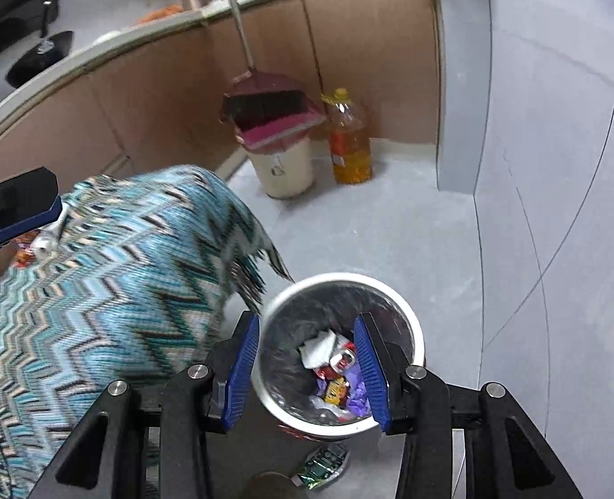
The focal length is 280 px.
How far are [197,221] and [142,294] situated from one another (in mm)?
113

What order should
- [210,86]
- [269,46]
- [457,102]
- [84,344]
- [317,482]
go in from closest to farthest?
1. [84,344]
2. [317,482]
3. [457,102]
4. [269,46]
5. [210,86]

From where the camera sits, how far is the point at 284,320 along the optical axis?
17.17 inches

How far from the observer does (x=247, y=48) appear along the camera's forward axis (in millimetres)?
696

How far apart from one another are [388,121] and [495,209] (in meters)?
0.583

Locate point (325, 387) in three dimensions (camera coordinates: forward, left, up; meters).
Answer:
(0.470, -0.035, -0.257)

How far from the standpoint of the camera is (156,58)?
0.689 metres

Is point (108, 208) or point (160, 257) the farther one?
point (108, 208)

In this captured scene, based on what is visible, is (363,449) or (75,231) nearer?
(75,231)

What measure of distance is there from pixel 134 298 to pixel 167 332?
45 mm

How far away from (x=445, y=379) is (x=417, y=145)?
2.908ft

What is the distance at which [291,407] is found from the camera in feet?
1.072

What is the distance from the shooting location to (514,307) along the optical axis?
15.48 inches

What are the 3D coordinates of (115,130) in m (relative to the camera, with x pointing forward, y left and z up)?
(0.645, 0.593, 0.370)

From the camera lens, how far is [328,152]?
1185 millimetres

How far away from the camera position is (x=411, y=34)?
26.41 inches

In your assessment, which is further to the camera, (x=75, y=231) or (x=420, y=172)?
(x=420, y=172)

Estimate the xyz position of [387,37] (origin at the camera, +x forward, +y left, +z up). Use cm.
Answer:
(71.1, -27.6, 72.6)

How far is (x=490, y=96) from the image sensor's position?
1.897 ft

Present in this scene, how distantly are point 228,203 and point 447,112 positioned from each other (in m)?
0.731

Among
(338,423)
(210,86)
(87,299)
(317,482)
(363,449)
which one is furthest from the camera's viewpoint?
(210,86)

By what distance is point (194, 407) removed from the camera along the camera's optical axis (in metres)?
0.060

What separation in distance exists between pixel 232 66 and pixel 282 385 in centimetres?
119.6
